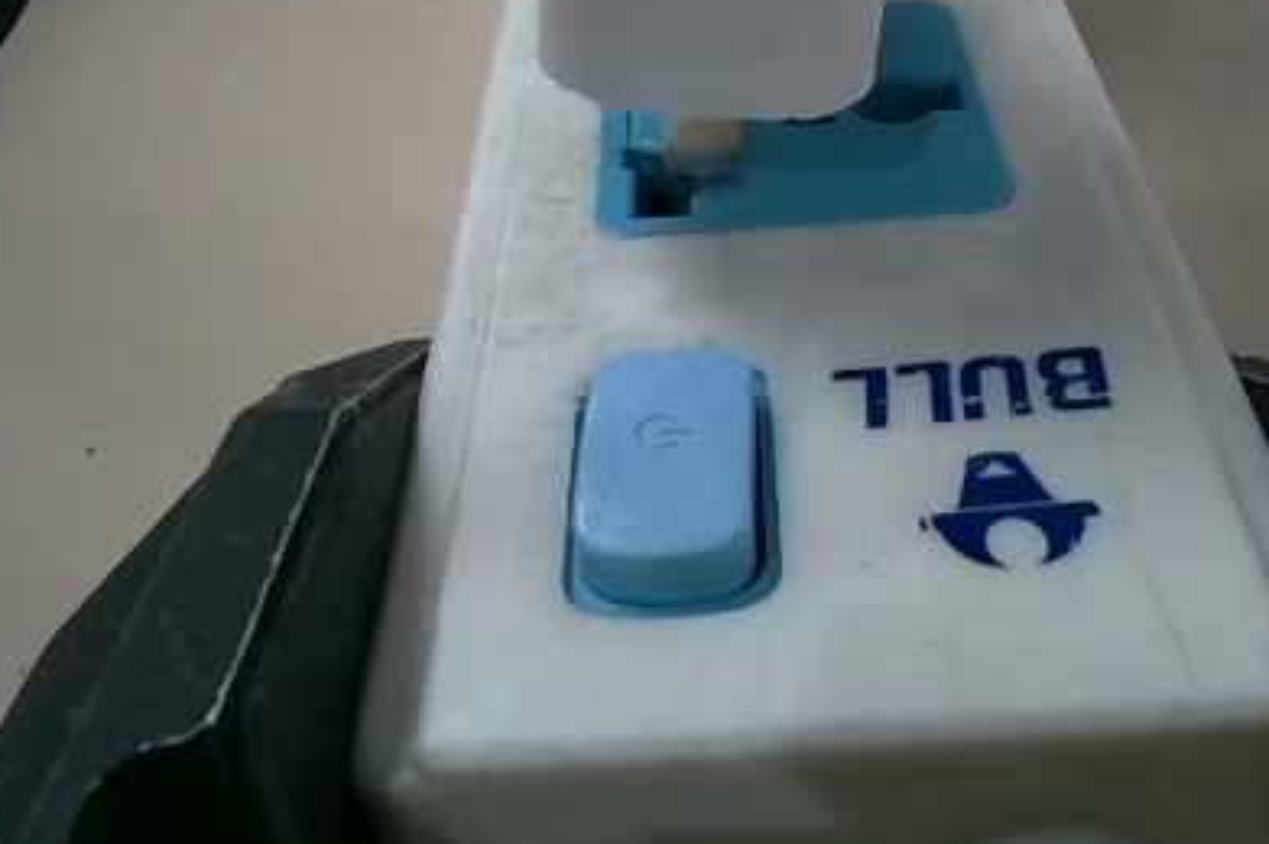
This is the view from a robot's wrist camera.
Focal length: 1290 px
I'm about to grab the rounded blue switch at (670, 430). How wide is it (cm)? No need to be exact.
1 cm
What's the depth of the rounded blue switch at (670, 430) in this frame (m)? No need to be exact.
0.08 m
